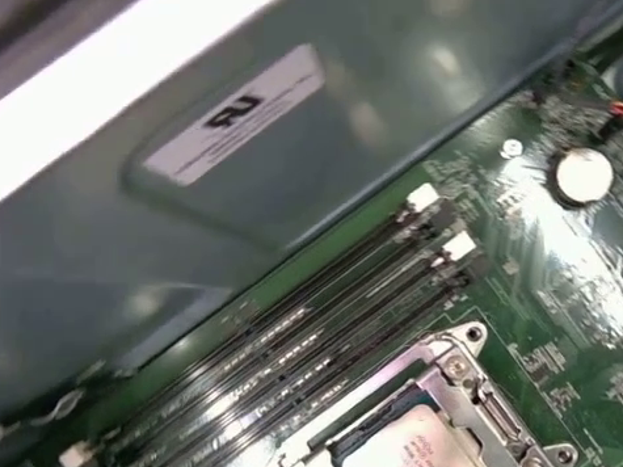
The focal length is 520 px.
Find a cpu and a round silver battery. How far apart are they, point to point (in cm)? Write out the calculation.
Cpu: pixel (422, 449), depth ~ 18.3 cm
Round silver battery: pixel (582, 172), depth ~ 18.7 cm
Difference across the image ~ 11.4 cm
Depth difference = 18.7 - 18.3 = 0.4 cm
Total distance = sqrt(difference across the image**2 + depth difference**2) = sqrt(11.4**2 + 0.4**2) = 11.4 cm
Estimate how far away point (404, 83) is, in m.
0.117
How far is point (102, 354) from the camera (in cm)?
15.9
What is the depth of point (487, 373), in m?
0.190
